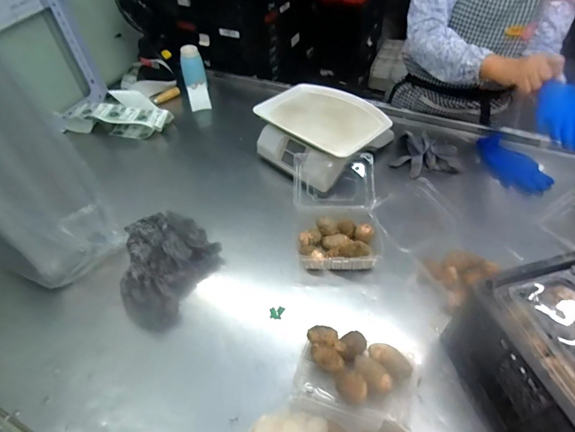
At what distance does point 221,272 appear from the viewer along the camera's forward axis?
2.276 ft

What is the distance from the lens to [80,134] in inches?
40.54

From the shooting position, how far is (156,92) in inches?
44.31

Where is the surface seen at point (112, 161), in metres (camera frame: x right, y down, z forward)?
(-0.501, -0.155, 1.031)

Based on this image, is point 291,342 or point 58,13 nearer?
point 291,342

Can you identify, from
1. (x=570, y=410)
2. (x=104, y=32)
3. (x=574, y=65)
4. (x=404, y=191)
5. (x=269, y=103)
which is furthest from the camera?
(x=574, y=65)

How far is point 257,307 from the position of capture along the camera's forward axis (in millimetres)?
652

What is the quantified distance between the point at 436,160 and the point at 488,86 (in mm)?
214

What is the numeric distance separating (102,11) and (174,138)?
0.570 metres

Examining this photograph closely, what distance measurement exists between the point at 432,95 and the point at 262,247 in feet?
2.098

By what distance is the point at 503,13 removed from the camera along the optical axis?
81.2 cm

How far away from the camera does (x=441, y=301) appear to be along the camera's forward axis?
0.632 m

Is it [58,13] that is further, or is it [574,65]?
[574,65]

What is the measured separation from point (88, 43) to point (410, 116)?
39.82 inches

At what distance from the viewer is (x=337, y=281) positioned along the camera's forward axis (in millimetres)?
693

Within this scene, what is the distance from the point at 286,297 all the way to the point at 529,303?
377 mm

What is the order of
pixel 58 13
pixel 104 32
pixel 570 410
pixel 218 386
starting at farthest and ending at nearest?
pixel 104 32 → pixel 58 13 → pixel 218 386 → pixel 570 410

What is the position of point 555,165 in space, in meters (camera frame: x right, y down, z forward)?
(0.615, -0.116, 0.826)

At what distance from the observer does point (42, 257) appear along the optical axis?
0.613 m

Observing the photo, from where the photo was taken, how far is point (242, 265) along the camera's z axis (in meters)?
0.706

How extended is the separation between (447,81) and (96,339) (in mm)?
897

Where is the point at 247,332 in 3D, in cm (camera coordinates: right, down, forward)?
(-6.9, 20.1, 62.1)
